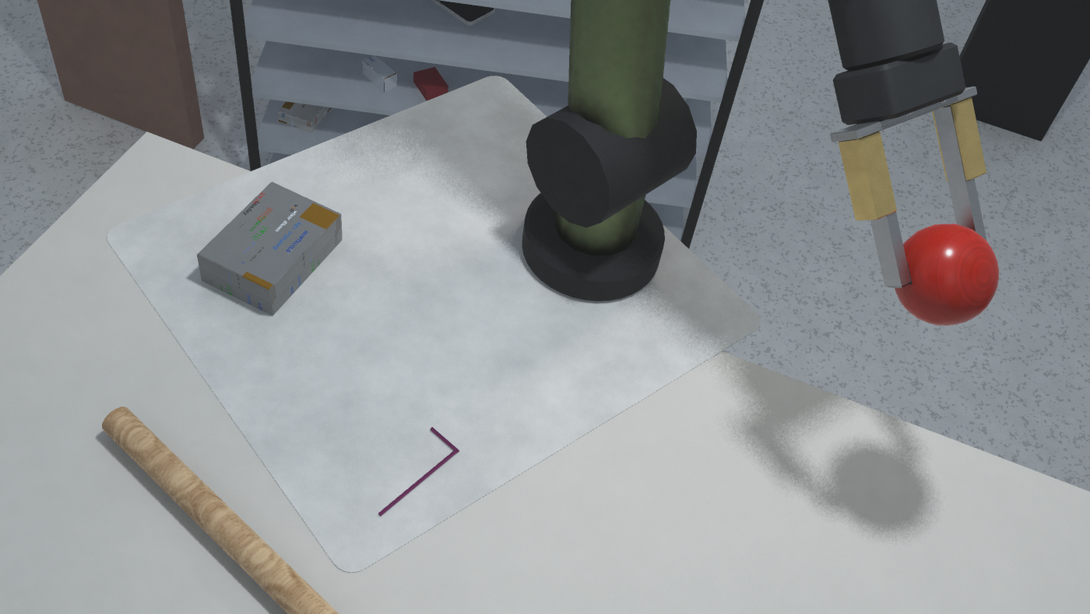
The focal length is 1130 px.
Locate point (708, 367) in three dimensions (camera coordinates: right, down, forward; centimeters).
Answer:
(14.7, 5.4, 101.5)

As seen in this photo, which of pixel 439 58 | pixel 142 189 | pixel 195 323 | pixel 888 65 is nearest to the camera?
pixel 888 65

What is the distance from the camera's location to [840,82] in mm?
754

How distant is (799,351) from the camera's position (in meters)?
2.15

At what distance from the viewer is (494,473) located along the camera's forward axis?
3.018 ft

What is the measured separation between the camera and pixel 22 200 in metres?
2.19

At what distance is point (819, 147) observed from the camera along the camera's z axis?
254.2cm

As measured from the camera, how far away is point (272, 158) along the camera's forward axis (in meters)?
2.32

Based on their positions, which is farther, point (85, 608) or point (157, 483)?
point (157, 483)

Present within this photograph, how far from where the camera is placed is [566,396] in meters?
0.98

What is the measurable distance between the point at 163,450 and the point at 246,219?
9.46 inches

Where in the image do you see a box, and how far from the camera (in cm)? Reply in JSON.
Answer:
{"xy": [270, 248], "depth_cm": 100.0}

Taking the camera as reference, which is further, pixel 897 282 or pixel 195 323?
pixel 195 323

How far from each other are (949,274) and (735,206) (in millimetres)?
1656

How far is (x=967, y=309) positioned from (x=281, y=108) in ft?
5.49

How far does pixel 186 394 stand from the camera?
36.90 inches

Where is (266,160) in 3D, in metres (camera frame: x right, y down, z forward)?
(-0.571, -0.301, 2.327)

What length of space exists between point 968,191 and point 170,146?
746 millimetres
